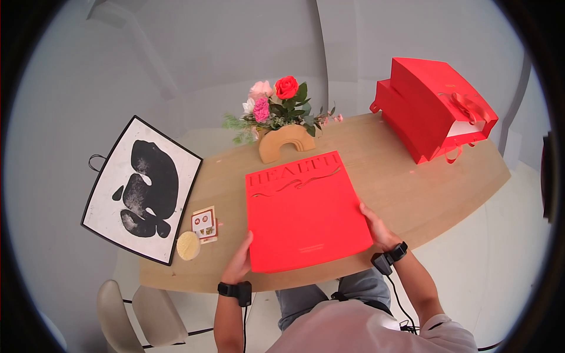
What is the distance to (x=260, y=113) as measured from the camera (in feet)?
1.568

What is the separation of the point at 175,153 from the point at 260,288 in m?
0.612

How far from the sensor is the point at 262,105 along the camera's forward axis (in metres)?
0.465

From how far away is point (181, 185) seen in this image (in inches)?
26.22

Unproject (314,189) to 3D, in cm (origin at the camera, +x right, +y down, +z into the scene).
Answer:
(9.0, 3.1, 46.7)

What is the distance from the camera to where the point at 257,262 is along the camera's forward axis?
396mm

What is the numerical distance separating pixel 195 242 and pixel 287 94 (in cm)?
56.6

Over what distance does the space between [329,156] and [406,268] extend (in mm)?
381

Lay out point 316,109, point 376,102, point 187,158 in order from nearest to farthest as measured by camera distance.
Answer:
point 376,102, point 187,158, point 316,109

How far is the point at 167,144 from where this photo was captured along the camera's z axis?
0.650m

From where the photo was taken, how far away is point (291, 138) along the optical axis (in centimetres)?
62.0

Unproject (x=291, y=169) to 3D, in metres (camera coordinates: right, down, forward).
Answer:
(0.031, -0.024, 0.521)

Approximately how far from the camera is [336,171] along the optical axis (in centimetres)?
48.3

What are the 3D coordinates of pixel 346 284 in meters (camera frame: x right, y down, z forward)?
(0.256, 0.416, 0.579)

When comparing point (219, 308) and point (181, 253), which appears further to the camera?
point (181, 253)

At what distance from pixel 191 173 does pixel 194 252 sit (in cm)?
33.5

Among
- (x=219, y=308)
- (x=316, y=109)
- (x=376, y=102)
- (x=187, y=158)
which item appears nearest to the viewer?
(x=219, y=308)

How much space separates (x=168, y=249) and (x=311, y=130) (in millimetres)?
672

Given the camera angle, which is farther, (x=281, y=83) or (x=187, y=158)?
(x=187, y=158)

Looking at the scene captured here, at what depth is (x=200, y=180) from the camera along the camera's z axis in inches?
29.20

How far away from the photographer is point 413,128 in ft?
1.473

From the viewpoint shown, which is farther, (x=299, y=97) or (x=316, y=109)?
(x=316, y=109)

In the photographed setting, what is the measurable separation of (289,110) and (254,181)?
0.234 metres
